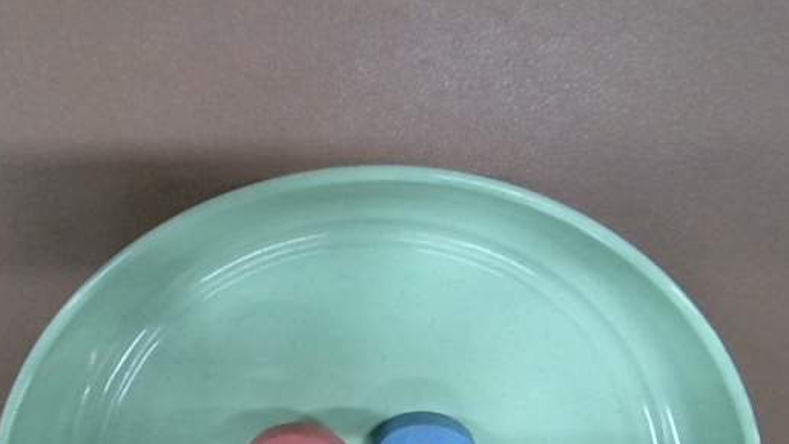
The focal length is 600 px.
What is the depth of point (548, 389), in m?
0.164
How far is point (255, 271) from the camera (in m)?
0.155
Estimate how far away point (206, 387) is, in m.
0.164
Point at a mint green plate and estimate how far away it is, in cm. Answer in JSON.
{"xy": [346, 298], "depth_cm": 15.8}
